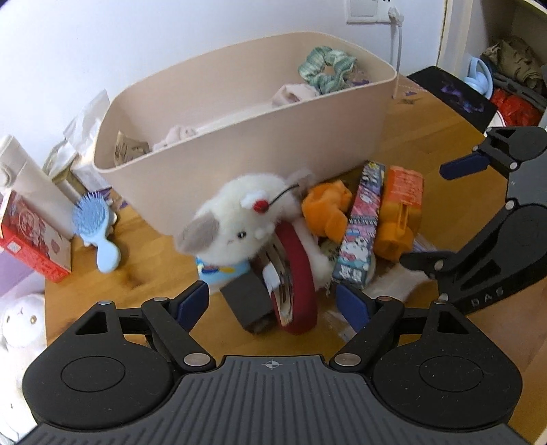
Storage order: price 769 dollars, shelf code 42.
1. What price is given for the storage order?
The price given is 769 dollars.
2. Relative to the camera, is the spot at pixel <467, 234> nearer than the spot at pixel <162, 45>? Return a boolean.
true
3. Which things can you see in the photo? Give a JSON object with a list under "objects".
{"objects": ["open bin", "hairbrush", "scrunchie", "pile of small items", "black robotic gripper parts", "wooden surface"]}
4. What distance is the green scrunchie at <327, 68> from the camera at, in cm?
~25.8cm
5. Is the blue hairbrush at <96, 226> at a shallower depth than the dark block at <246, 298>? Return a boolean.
false
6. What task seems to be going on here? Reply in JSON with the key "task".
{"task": "sorting or picking up small items from a pile beside an open bin"}
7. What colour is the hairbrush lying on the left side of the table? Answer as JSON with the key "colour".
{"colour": "blue"}
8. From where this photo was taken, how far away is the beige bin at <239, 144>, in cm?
~19.6cm
